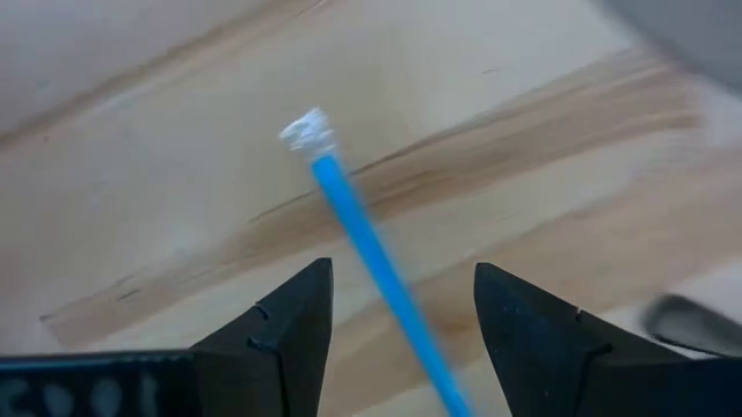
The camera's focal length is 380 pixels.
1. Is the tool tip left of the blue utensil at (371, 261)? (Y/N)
N
